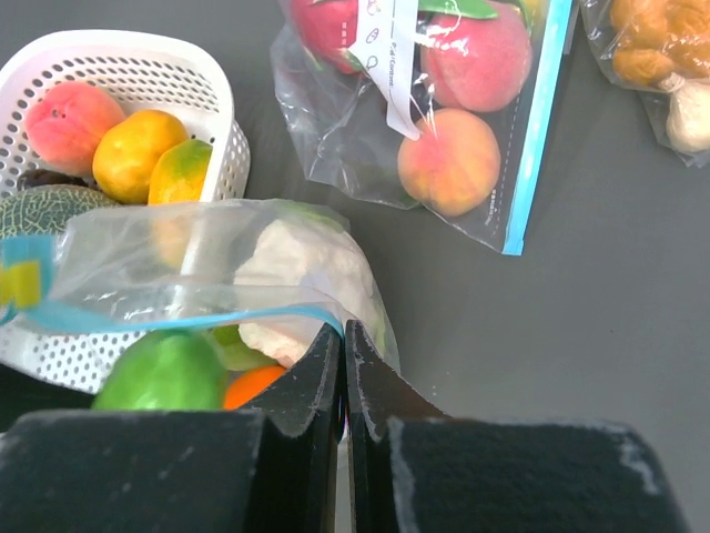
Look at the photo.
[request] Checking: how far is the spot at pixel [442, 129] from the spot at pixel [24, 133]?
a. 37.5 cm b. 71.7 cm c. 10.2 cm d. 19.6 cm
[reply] a.
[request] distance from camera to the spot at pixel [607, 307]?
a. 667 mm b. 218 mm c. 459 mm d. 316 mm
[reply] d.
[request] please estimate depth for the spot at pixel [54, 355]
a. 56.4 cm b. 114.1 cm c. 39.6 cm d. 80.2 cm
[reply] c.
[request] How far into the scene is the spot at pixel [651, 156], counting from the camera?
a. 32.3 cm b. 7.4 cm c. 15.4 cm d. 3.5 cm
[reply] a.
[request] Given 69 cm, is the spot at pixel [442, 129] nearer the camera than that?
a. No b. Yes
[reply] b.
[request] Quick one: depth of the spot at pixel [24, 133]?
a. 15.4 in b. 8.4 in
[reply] a.
